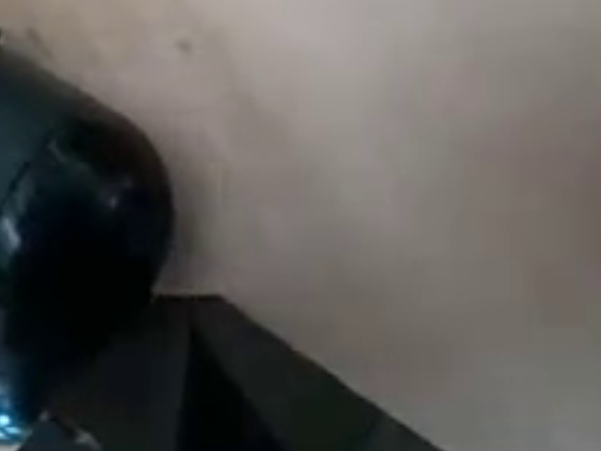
> Give me the depth of the spot at (293, 16). (Unit: centimeters) Round it.
It's about 11 centimetres away.
> Camera-to-spot at (496, 78) range? (Unit: centimeters) Round it.
Depth: 10 centimetres.
> camera to the spot at (25, 25) distance pls
(Unit: centimeters) Round it.
Close to 11 centimetres.
> i need the depth for the spot at (399, 63)
(Unit: centimeters) Round it.
It's 10 centimetres away.
> Checking: how far is the spot at (275, 33) from my camera right now? (Unit: centimeters) Round it.
About 11 centimetres from the camera.
> Need the camera-distance difference: the spot at (337, 343) minus the spot at (48, 181). (Unit: centimeters) Round it.
Looks like 2 centimetres.
